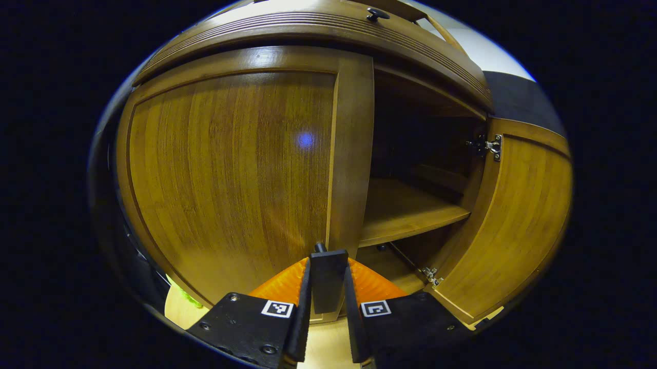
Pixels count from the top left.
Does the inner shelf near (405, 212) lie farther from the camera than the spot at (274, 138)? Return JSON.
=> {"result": true}
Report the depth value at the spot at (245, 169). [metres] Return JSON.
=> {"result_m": 0.11}
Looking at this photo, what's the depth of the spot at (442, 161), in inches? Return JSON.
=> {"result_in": 12}
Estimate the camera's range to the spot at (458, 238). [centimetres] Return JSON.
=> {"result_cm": 24}
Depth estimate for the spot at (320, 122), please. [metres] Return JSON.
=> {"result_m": 0.11}
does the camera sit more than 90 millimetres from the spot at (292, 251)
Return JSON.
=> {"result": true}
